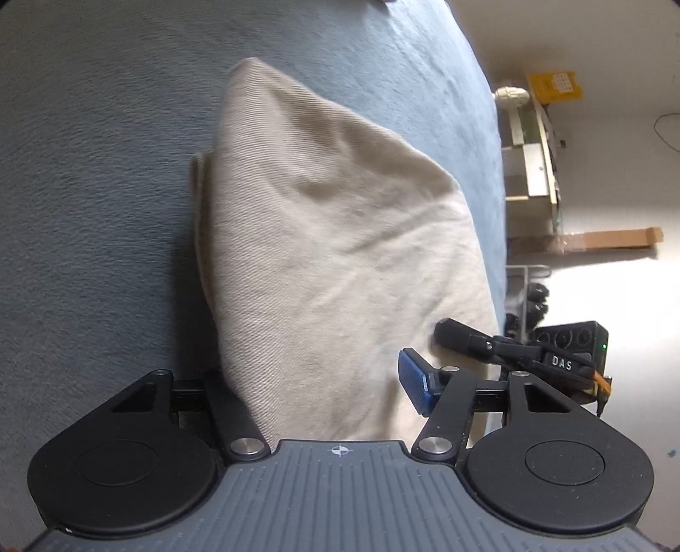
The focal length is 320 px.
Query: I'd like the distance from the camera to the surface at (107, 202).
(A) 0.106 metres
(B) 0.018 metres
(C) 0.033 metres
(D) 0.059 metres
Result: A
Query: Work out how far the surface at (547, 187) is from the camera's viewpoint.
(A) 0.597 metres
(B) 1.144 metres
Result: B
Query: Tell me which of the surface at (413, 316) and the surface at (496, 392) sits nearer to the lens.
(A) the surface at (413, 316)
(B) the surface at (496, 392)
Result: B
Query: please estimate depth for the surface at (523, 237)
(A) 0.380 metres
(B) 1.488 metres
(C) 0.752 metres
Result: B
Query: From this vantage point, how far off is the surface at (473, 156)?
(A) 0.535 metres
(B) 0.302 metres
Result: A
